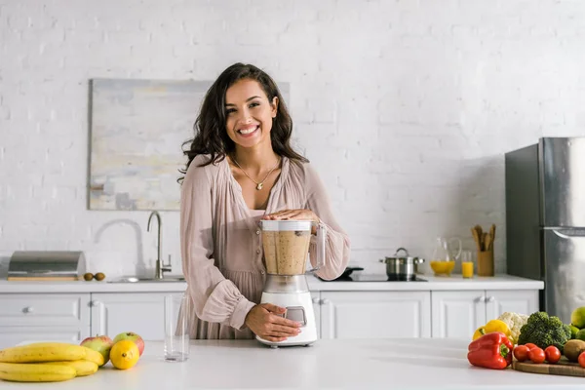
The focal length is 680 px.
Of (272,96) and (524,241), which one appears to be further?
(524,241)

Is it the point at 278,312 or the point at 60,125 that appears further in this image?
the point at 60,125

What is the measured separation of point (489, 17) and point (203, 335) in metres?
3.31

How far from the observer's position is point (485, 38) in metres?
4.66

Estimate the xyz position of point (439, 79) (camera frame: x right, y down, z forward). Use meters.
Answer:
(1.00, -0.79, 4.63)

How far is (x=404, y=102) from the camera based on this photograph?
459 cm

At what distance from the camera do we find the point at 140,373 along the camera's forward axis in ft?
5.66

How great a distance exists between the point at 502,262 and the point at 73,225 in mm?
2860

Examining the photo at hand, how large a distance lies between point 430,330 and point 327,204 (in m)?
1.81

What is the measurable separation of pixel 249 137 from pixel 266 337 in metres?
0.69

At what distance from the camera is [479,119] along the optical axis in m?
4.65

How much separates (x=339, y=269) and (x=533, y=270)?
7.26 ft

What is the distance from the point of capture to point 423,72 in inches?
182

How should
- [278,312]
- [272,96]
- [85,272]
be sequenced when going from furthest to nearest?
[85,272]
[272,96]
[278,312]

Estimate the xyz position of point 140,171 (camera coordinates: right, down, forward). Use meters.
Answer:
(-0.98, -0.15, 4.40)

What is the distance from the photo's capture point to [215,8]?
4480mm

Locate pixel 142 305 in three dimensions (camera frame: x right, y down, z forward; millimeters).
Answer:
(-837, 619, 3801)

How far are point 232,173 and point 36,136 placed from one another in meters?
2.41

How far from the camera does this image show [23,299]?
3766 millimetres

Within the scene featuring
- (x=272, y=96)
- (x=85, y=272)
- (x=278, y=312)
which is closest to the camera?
(x=278, y=312)

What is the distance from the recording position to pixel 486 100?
15.3 ft

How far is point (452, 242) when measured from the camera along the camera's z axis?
15.1ft

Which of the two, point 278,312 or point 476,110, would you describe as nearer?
point 278,312
